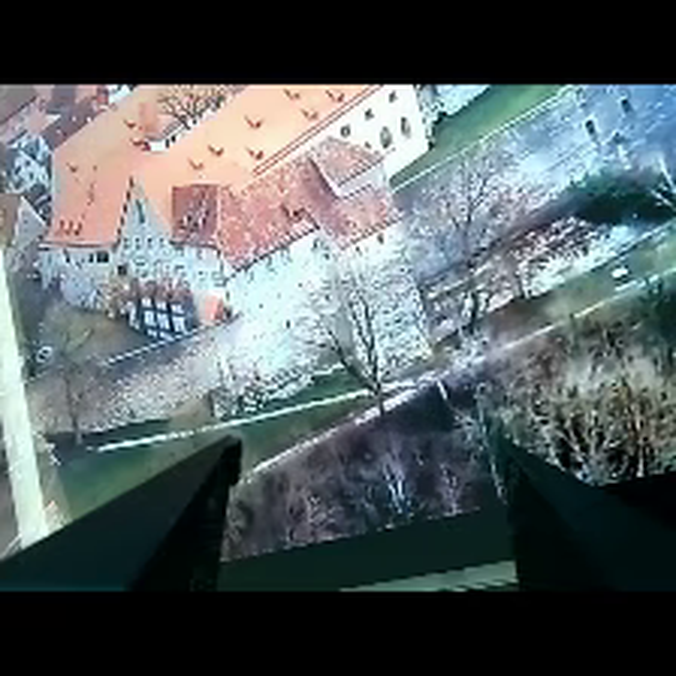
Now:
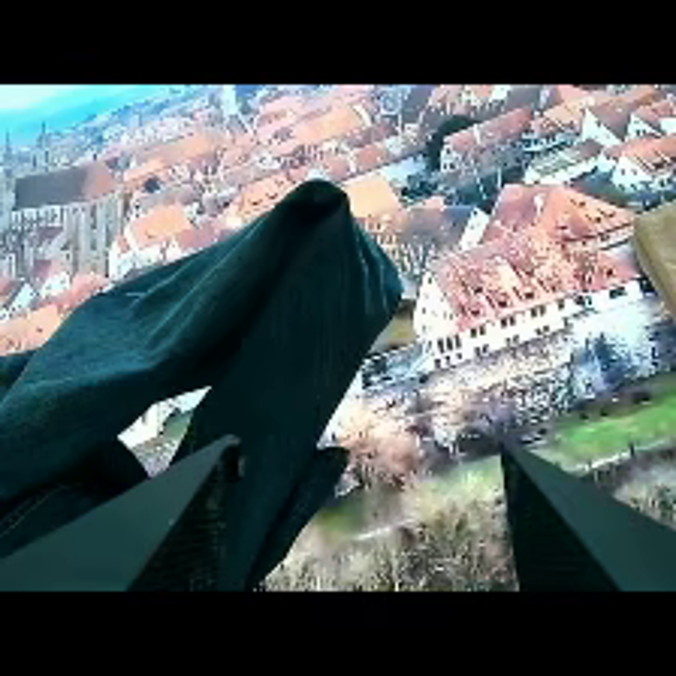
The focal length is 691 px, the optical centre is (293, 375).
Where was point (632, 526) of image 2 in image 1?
on the gripper
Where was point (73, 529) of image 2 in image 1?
on the gripper
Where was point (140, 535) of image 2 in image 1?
on the gripper
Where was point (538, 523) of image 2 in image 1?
on the gripper
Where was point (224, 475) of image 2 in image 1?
on the gripper
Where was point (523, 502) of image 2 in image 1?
on the gripper
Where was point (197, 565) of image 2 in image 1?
on the gripper
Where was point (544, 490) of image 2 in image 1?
on the gripper
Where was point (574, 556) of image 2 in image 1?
on the gripper
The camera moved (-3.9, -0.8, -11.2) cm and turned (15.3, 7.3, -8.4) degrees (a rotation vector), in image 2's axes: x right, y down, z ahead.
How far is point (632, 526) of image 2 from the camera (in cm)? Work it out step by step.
Same point in image 1: it moves with the camera, so can't triangulate
Depth by eye ≈ 11.5 cm
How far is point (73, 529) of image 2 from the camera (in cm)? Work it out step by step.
Same point in image 1: it moves with the camera, so can't triangulate
Depth by eye ≈ 11.7 cm
